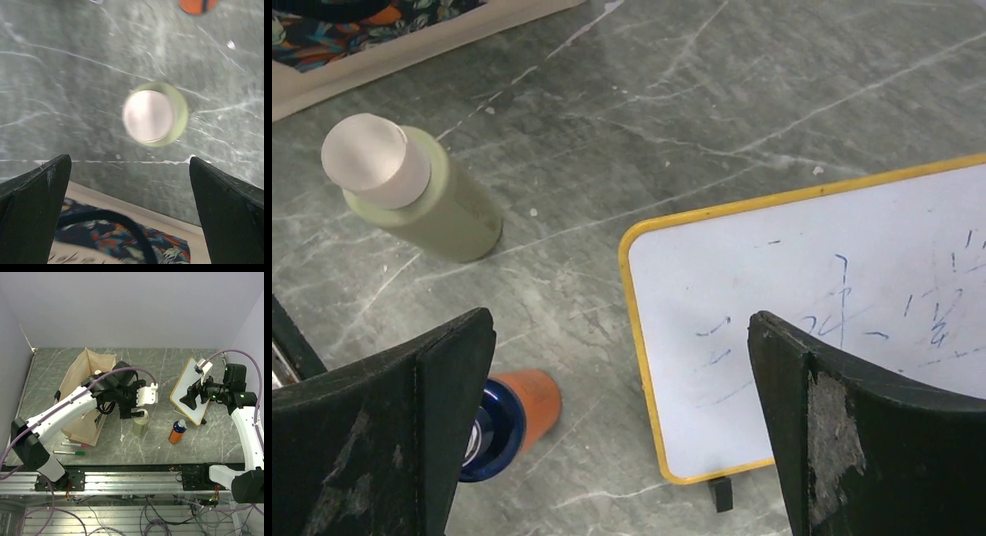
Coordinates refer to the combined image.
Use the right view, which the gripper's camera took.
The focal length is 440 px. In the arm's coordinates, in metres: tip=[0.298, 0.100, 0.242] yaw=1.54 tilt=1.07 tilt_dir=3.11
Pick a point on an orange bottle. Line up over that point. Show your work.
Orange bottle: pixel (512, 419)
Going straight down, the gripper lands at: (633, 330)
Gap right in the image ≈ -0.065 m
Gap up in the image ≈ -0.050 m
Image right, in the arm's axes = (cos(yaw), sin(yaw)) = (cos(1.54), sin(1.54)) = (0.031, 1.000)
Image up, in the arm's axes = (-sin(yaw), cos(yaw)) = (-1.000, 0.031)
Move = gap right × image right + gap up × image up = -0.065 × (0.031, 1.000) + (-0.050) × (-1.000, 0.031) = (0.048, -0.067) m
Goal = tip + move = (0.298, 0.100) + (0.048, -0.067) = (0.346, 0.033) m
Length of the move = √(0.048² + (-0.067)²) = 0.082 m
Lined up already (within 0.02 m)? 0.082 ≥ 0.02, so no
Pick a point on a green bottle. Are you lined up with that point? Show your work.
Green bottle: pixel (423, 190)
Going straight down, the gripper lands at: (633, 330)
Gap right in the image ≈ -0.131 m
Gap up in the image ≈ 0.084 m
Image right, in the arm's axes = (cos(yaw), sin(yaw)) = (cos(1.54), sin(1.54)) = (0.031, 1.000)
Image up, in the arm's axes = (-sin(yaw), cos(yaw)) = (-1.000, 0.031)
Move = gap right × image right + gap up × image up = -0.131 × (0.031, 1.000) + 0.084 × (-1.000, 0.031) = (-0.088, -0.128) m
Goal = tip + move = (0.298, 0.100) + (-0.088, -0.128) = (0.210, -0.028) m
Length of the move = √((-0.088)² + (-0.128)²) = 0.155 m
Lined up (within 0.02 m)? 0.155 ≥ 0.02, so no
